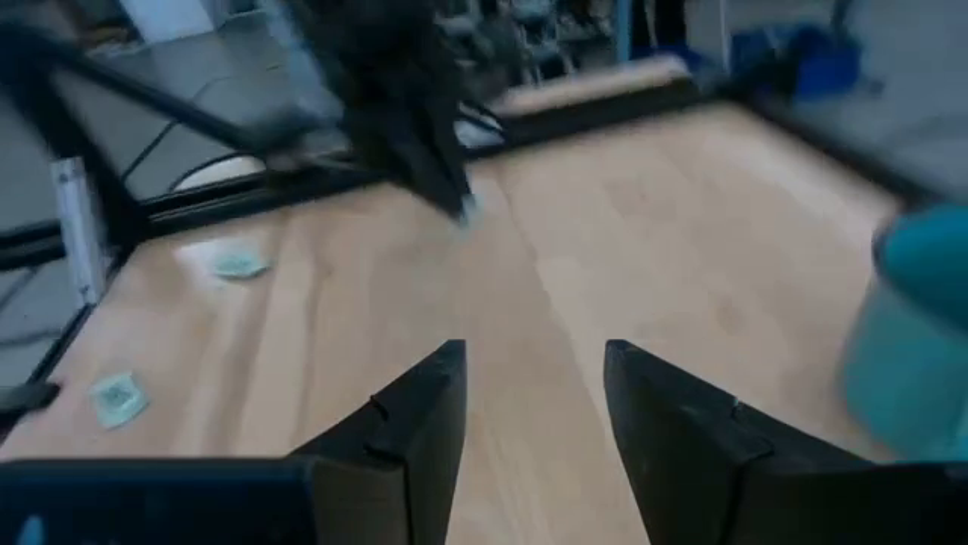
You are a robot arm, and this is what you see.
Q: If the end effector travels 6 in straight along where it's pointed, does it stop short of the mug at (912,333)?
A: no
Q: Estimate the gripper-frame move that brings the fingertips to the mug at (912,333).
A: 6.9 in right, 1.7 in down, 3.7 in forward
